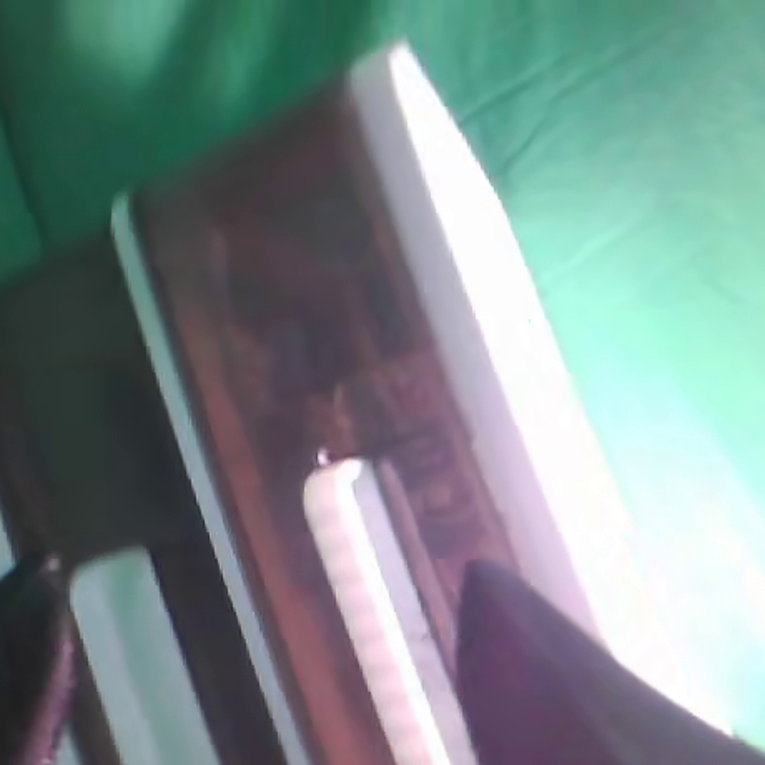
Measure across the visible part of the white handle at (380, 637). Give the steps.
Actual size: about 2.2 cm
Opposite edges: (353, 648), (427, 621)
Apparent size = sqrt((427 - 353)^2 + (648 - 621)^2) = 79 px
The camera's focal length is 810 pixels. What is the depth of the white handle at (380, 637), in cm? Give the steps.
Depth = focal length * actual size / apparent size = 810 * 2.2 / 79 = 22.6 cm
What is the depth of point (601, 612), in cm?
21.5
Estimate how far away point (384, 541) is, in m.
0.23
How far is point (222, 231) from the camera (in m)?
0.26
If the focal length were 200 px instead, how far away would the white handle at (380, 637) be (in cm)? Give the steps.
Depth = focal length * actual size / apparent size = 200 * 2.2 / 79 = 5.6 cm
